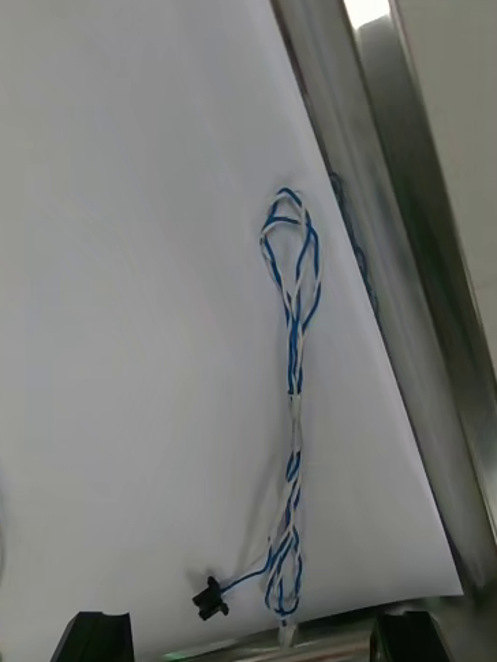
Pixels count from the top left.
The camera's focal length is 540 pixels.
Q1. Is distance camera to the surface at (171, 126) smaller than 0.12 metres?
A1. no

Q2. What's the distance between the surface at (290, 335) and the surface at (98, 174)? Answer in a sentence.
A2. The direct distance between the surface at (290, 335) and the surface at (98, 174) works out to 0.074 metres.

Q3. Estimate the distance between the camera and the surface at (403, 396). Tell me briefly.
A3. The scene depth at the surface at (403, 396) is 0.166 metres.

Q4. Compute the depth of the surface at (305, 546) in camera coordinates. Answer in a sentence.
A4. The surface at (305, 546) appears at a camera distance of 0.184 metres.

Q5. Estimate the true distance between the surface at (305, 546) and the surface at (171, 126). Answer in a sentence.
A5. The straight-line distance between the surface at (305, 546) and the surface at (171, 126) is 0.142 metres.

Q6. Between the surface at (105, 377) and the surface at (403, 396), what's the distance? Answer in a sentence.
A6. In the real scene, the surface at (105, 377) and the surface at (403, 396) are separated by 0.095 metres, point to point.

